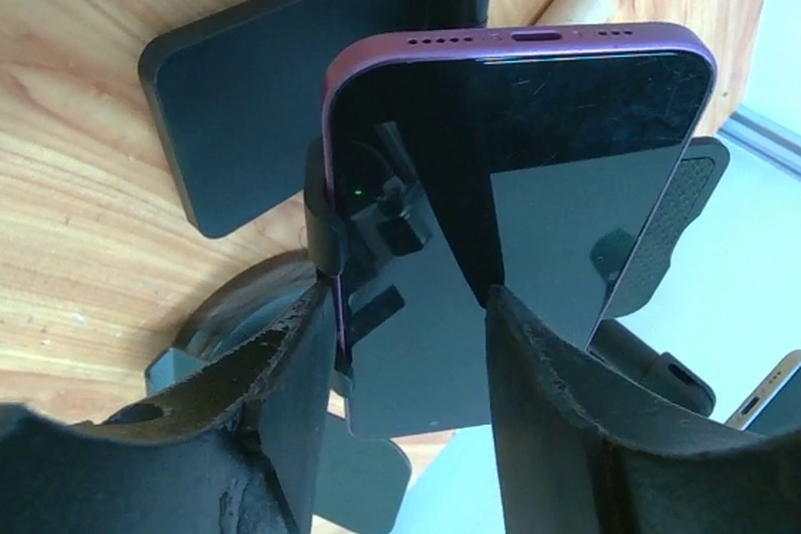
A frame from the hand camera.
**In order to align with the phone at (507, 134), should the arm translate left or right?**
Right.

